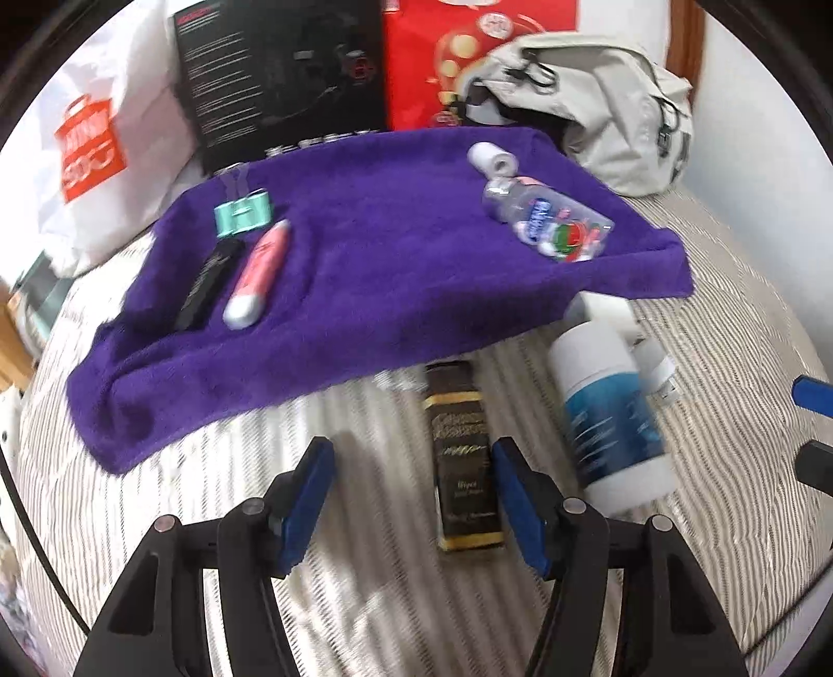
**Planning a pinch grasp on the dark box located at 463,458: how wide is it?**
2.1 centimeters.

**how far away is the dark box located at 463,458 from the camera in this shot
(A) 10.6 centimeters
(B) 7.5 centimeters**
A

